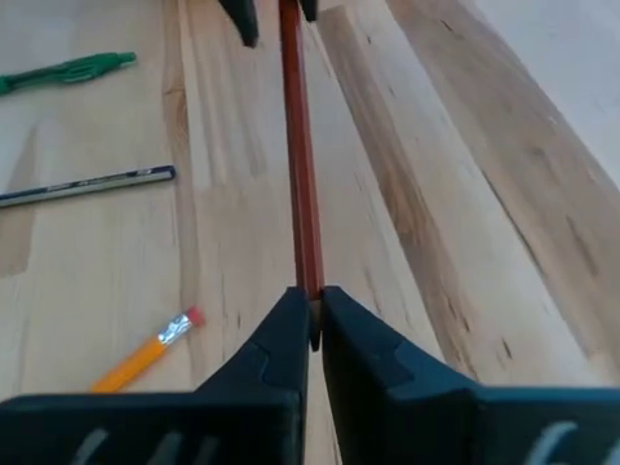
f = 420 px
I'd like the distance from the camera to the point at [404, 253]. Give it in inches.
6.9 inches
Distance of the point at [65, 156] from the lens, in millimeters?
238 millimeters
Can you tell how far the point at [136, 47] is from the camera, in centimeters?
28.0 centimeters
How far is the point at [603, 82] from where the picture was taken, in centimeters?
20.2 centimeters
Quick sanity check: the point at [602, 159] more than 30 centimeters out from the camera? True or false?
false
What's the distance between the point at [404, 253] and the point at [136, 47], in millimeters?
235 millimeters
